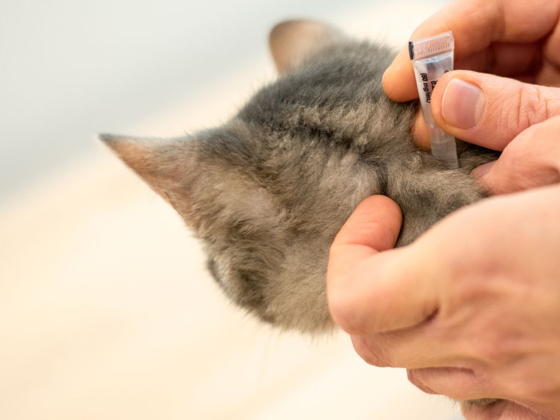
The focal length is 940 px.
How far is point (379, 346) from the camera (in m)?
0.290
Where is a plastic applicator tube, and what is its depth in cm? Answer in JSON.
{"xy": [426, 82], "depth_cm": 30.3}
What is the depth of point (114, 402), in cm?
44.4
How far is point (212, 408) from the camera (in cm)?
43.6
